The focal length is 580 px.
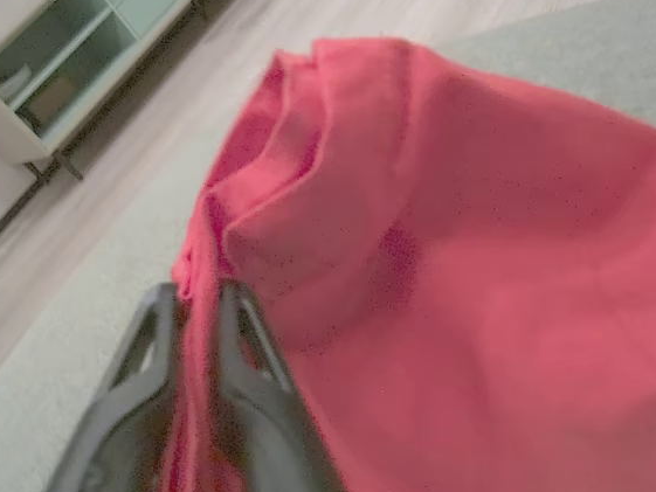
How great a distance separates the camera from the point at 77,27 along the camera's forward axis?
198.1 cm

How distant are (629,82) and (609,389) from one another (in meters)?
0.139

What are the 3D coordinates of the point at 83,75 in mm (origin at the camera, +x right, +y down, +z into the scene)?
(-881, -631, 1987)

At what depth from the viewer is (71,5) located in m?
1.928

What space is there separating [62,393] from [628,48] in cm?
31.6

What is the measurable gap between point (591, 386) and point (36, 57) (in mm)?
2162

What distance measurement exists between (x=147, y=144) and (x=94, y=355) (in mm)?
1556

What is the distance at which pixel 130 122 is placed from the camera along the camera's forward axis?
2030 mm

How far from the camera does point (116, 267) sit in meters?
0.387

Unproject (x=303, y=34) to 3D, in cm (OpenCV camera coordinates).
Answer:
(-7.0, -58.7, 163.7)

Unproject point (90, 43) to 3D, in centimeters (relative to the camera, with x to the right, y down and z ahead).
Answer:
(-86.0, -75.1, 200.4)

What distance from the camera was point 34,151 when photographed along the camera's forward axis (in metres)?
1.793

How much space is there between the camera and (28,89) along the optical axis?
1728mm

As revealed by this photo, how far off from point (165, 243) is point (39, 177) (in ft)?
6.445

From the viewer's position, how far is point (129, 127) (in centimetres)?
196.8

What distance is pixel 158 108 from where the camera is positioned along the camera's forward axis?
1926 mm

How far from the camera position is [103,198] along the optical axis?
166.1cm
